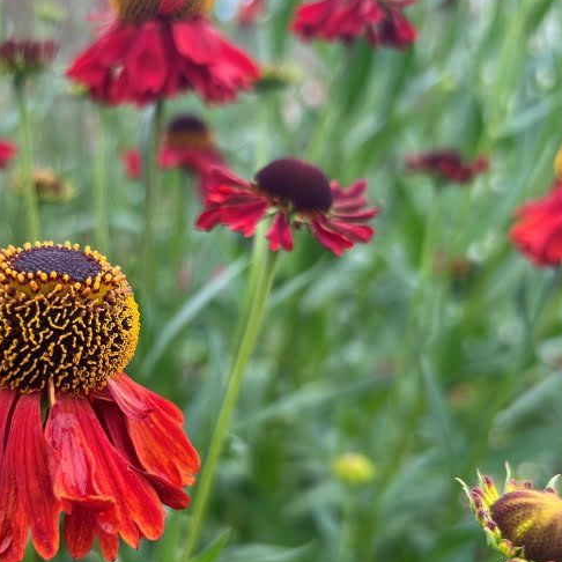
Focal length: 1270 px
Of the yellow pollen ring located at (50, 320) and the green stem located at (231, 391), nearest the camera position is the yellow pollen ring.
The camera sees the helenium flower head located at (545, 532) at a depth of 0.145 m.
